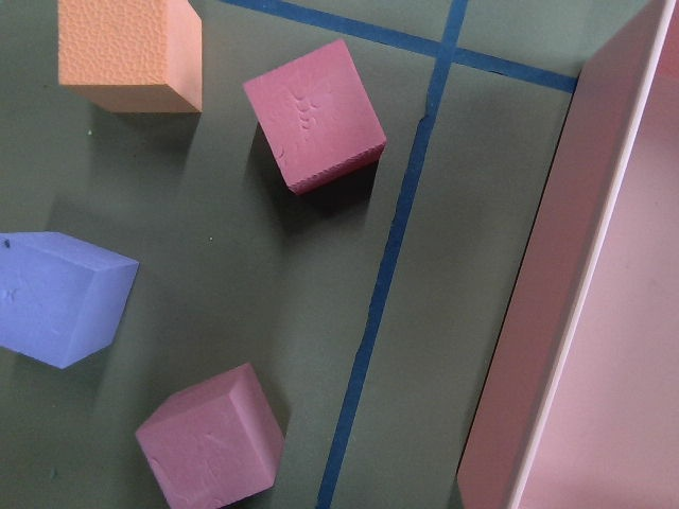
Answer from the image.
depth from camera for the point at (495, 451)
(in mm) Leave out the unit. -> 273
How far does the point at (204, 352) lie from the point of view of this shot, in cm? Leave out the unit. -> 33.2
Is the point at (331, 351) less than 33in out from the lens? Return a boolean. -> True
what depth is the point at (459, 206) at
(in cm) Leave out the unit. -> 32.5
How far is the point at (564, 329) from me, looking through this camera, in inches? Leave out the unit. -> 9.1
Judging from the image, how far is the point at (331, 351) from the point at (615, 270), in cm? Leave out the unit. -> 19.7
